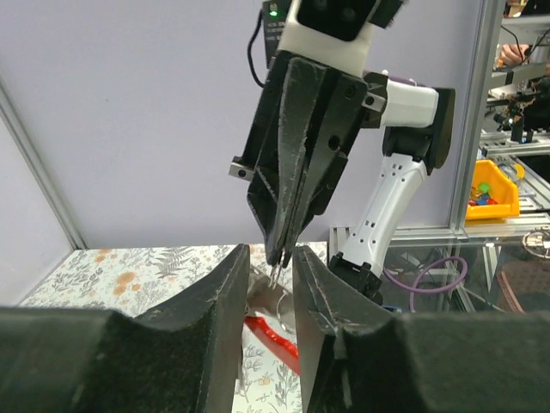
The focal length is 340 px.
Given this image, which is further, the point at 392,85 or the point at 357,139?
the point at 357,139

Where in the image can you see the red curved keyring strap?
(273, 337)

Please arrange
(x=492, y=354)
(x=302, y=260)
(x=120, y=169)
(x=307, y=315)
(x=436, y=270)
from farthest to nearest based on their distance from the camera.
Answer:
(x=120, y=169) → (x=436, y=270) → (x=302, y=260) → (x=307, y=315) → (x=492, y=354)

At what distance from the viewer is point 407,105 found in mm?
439

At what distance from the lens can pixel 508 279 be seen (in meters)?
0.64

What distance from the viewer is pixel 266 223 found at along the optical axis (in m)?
0.22

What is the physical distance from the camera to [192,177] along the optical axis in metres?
0.83

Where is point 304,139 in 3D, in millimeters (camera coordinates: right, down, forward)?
(16, -43, 200)

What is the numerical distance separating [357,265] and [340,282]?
0.42 m

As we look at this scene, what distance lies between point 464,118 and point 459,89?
0.06 meters

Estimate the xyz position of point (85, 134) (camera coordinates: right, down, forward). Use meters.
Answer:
(-0.465, -0.185, 0.802)

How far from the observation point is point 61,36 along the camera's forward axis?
2.264 feet

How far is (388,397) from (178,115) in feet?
2.59

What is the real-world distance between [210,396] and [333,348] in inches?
1.39

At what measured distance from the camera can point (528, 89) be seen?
3.482 ft

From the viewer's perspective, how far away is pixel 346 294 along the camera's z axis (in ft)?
0.29

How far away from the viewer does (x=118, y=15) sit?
0.66 m

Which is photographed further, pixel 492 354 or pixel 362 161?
pixel 362 161
